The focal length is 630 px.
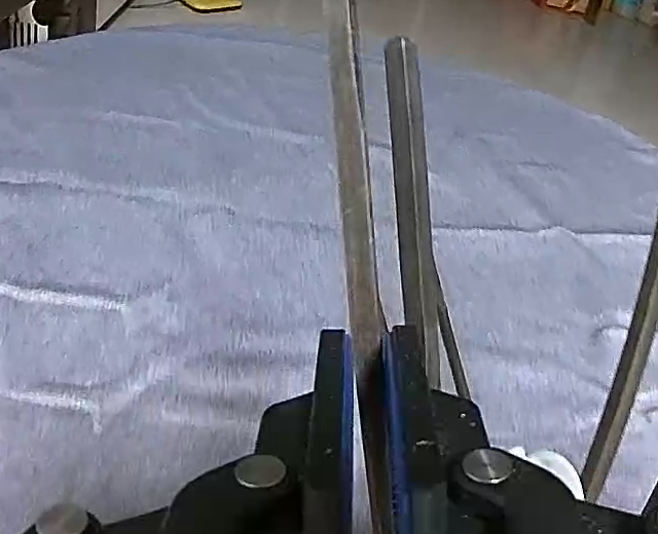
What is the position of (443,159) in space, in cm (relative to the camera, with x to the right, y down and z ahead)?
(10.0, -9.3, 54.0)

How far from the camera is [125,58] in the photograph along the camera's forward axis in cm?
59.1

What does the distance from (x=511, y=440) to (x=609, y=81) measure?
3075 millimetres

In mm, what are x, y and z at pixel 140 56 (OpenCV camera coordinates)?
(-195, -209, 598)

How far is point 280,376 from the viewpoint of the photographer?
32.8 cm

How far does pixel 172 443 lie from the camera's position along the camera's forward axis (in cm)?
28.2

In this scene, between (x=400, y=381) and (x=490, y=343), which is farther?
(x=490, y=343)

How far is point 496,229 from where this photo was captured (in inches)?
18.48

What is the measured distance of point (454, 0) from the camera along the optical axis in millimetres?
3516

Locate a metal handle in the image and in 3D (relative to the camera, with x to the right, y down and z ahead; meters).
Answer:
[343,97], at (0.003, -0.037, 0.134)

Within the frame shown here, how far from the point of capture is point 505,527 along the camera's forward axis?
7.2 centimetres

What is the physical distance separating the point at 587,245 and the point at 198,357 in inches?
12.46

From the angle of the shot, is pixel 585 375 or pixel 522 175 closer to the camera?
pixel 585 375

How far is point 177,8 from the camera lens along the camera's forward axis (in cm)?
254.0

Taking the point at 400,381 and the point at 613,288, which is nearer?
the point at 400,381

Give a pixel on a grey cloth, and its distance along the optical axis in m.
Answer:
(112,261), 0.368 m

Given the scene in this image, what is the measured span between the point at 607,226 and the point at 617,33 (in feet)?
13.195

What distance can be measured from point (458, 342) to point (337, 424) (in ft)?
0.924

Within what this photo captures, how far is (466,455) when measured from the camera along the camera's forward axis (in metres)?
0.086
